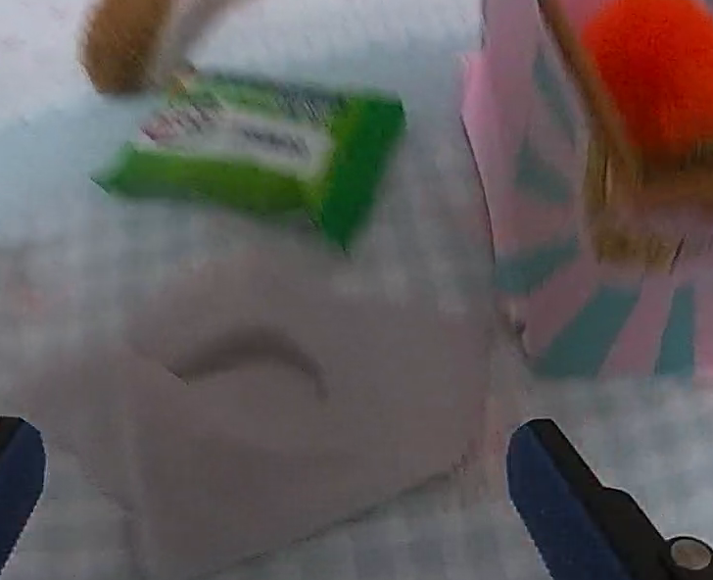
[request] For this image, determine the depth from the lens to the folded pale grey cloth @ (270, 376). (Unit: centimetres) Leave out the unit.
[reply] 20.2
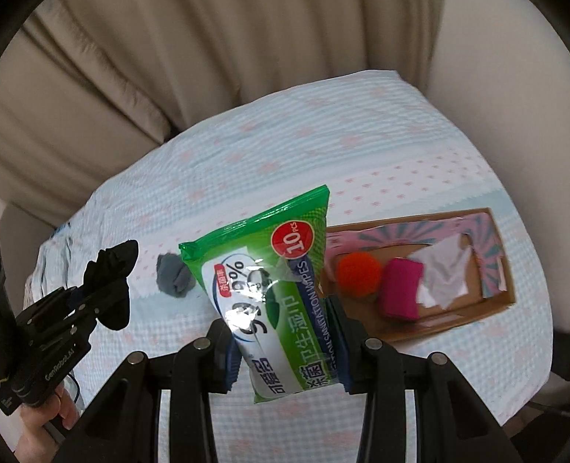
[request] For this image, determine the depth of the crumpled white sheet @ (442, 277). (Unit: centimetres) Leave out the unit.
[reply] 32.2
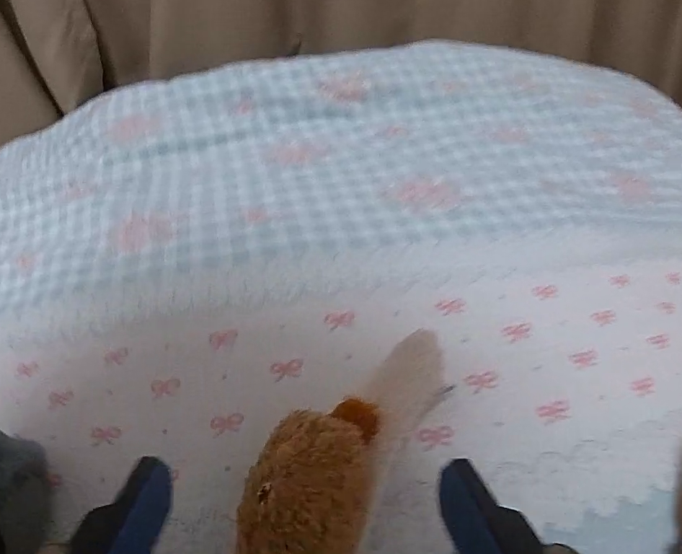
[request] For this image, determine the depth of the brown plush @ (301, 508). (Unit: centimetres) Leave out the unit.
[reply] 12.1
